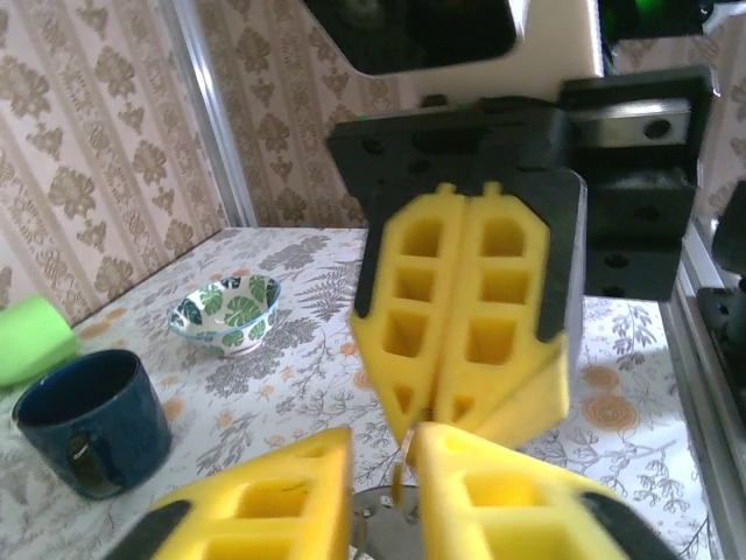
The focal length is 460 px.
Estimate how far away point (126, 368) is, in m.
0.379
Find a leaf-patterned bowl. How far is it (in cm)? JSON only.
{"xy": [229, 315], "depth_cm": 54.0}
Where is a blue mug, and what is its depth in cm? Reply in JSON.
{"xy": [91, 417], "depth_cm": 31.3}
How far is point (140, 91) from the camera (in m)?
0.706
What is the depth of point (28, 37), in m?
0.560
